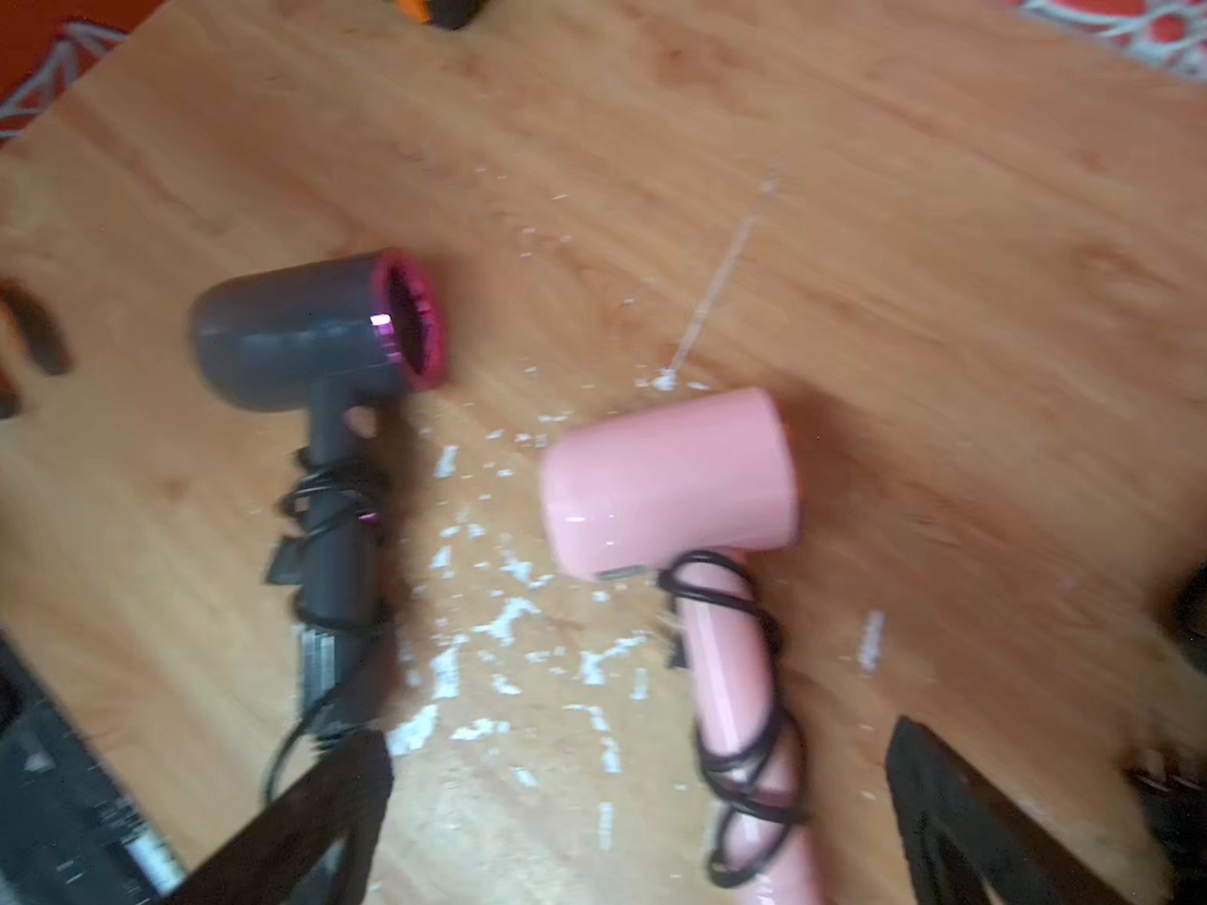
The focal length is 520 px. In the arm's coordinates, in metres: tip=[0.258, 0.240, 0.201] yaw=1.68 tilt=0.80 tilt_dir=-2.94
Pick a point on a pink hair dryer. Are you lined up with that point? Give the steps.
Pink hair dryer: pixel (669, 489)
Spot straight below the gripper: (673, 687)
Offset right in the image ≈ 0.001 m
Offset up in the image ≈ 0.079 m
Image right, in the arm's axes = (cos(yaw), sin(yaw)) = (cos(1.68), sin(1.68)) = (-0.109, 0.994)
Image up, in the arm's axes = (-sin(yaw), cos(yaw)) = (-0.994, -0.109)
Move = offset right × image right + offset up × image up = 0.001 × (-0.109, 0.994) + 0.079 × (-0.994, -0.109) = (-0.079, -0.008) m
Goal = tip + move = (0.258, 0.240) + (-0.079, -0.008) = (0.179, 0.232) m
Distance to move = √((-0.079)² + (-0.008)²) = 0.079 m
Lined up (within 0.02 m)? 0.079 ≥ 0.02, so no
